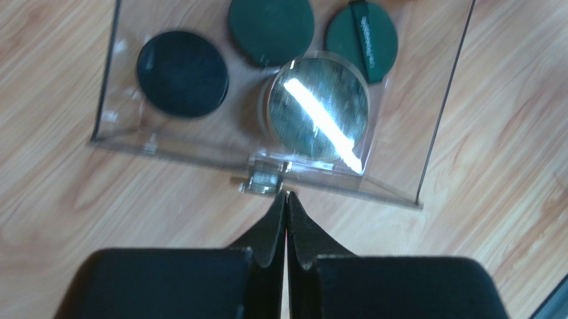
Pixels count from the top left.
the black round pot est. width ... 0.04 meters.
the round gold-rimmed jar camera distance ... 0.15 meters.
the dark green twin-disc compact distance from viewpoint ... 0.17 meters.
